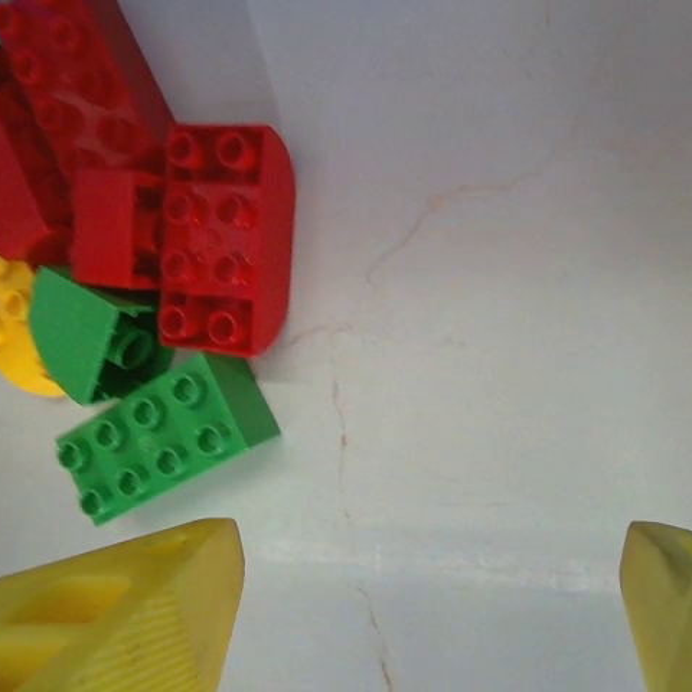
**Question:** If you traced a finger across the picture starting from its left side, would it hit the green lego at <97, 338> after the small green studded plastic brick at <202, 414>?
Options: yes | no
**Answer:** no

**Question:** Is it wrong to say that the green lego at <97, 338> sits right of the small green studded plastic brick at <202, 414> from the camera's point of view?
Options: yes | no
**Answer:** yes

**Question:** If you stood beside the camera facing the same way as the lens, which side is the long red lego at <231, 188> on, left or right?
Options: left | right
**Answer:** left

